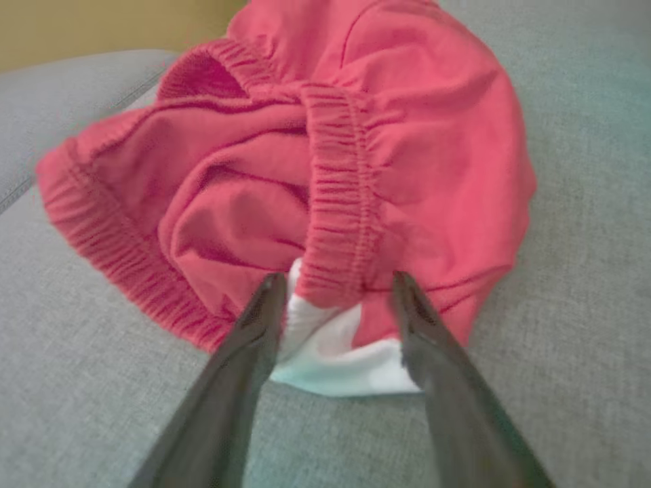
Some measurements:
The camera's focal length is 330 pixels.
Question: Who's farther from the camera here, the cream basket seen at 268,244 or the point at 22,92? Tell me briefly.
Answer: I can't see the cream basket here.

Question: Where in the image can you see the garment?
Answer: 420,122

